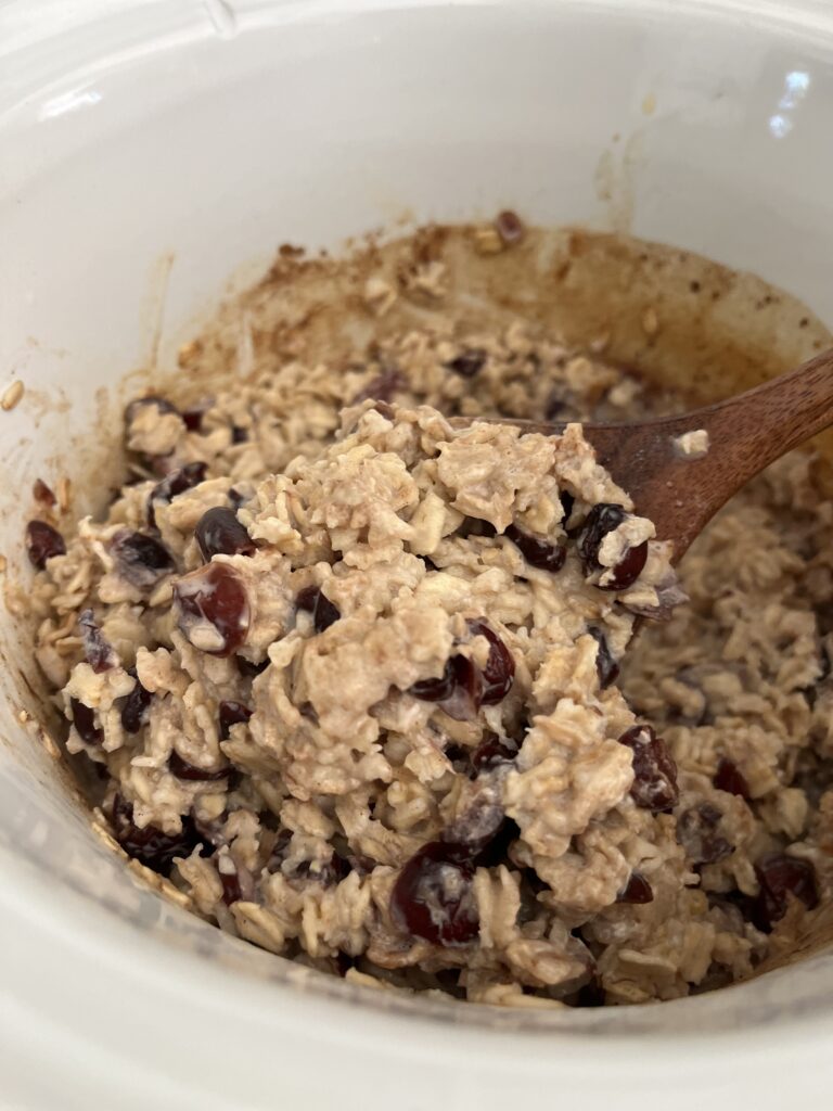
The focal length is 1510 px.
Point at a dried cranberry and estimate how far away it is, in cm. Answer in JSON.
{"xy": [436, 897], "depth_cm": 20.7}
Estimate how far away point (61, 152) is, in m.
0.25
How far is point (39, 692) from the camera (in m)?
0.24
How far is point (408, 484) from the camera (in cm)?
23.0
